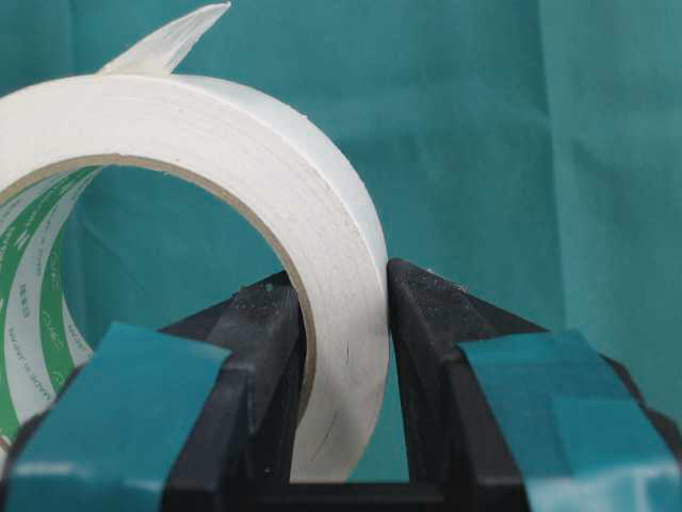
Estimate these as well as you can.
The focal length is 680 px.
1. Pixel <367, 265> vs pixel <670, 42>: is the first one farther from the camera?
A) No
B) Yes
A
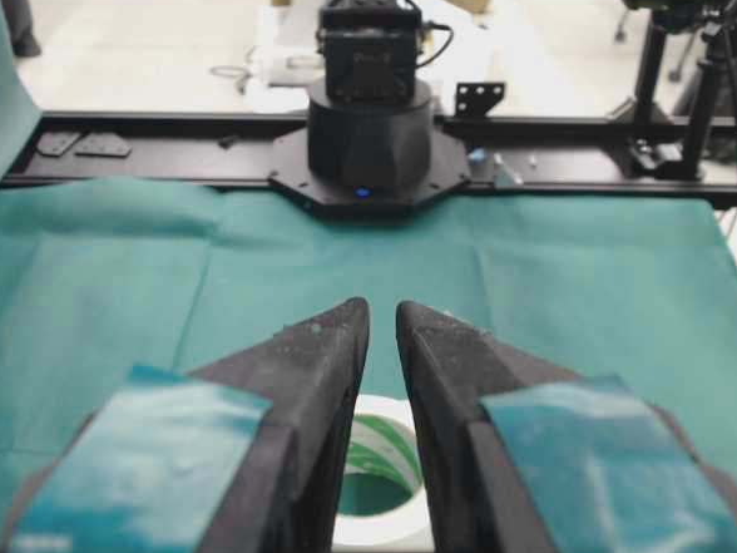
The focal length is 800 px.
2. Pixel <359, 424> vs pixel <426, 184>: is the first one farther from the camera?
A) No
B) Yes
A
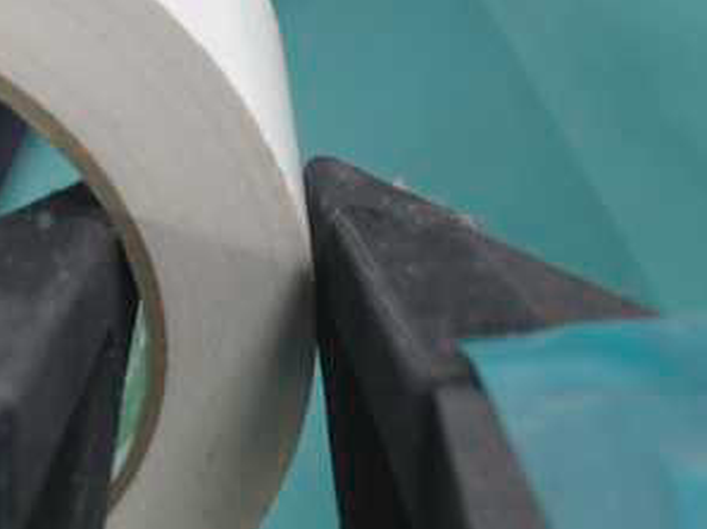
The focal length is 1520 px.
3. Pixel <662, 220> vs pixel <315, 110>: is the first one farther from the camera?
A) Yes
B) No
B
